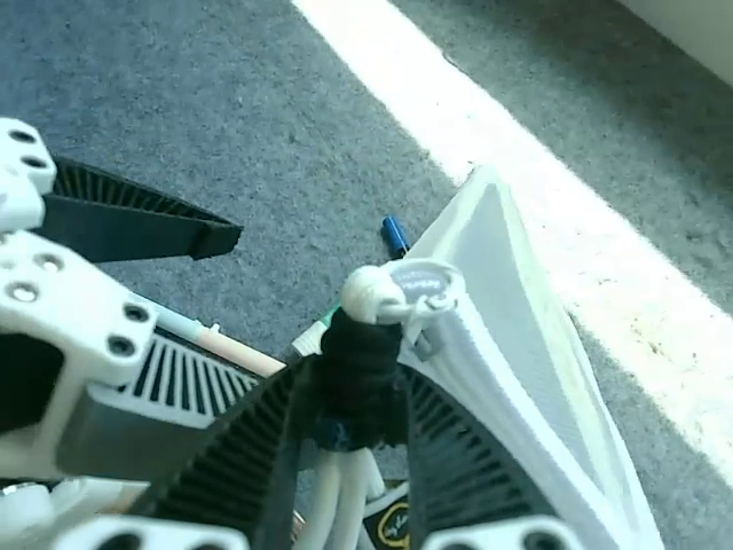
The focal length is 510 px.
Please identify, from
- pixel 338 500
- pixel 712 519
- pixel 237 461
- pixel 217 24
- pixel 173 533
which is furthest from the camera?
pixel 217 24

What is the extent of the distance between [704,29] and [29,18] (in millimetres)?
554

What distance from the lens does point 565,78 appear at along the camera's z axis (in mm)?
424

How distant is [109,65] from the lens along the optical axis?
0.403 metres

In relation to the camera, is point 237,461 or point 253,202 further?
point 253,202

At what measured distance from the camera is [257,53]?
41.6 centimetres

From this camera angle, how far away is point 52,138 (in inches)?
14.62

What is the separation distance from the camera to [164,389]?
0.108 meters

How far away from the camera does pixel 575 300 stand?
337 mm

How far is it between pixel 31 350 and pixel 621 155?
40.1 centimetres

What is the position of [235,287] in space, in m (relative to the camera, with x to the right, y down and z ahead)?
(-0.092, 0.007, 0.328)

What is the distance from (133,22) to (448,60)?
261 millimetres

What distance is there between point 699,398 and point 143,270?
35.4cm

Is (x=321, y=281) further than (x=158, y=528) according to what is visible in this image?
Yes

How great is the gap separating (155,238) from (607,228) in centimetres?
30.2

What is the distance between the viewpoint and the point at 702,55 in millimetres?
432

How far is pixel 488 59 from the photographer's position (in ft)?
1.404

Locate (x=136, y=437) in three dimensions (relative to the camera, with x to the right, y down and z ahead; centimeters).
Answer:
(-4.8, 3.2, 10.2)

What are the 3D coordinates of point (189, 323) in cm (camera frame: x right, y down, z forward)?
(-11.6, 2.9, 31.2)

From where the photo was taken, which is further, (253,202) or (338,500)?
(253,202)

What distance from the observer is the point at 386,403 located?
0.385 ft

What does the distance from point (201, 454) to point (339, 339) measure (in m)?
0.037

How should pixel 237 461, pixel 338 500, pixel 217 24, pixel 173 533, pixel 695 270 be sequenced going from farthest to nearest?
pixel 217 24, pixel 695 270, pixel 338 500, pixel 237 461, pixel 173 533
